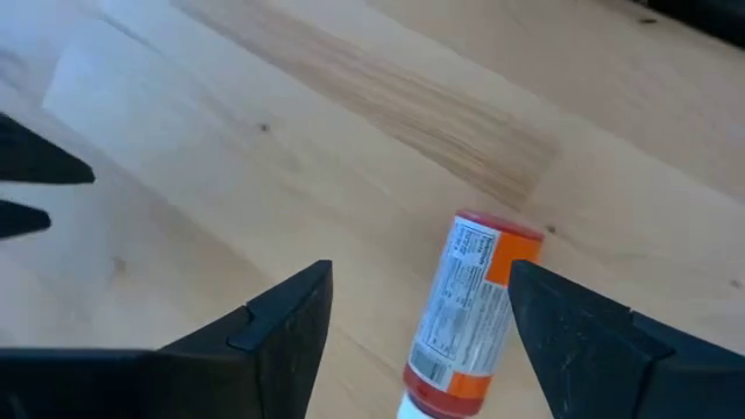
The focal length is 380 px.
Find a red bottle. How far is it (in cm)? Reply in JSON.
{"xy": [466, 314], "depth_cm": 13.6}
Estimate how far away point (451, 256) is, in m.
0.140
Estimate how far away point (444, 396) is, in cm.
14.1
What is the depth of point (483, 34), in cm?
16.5
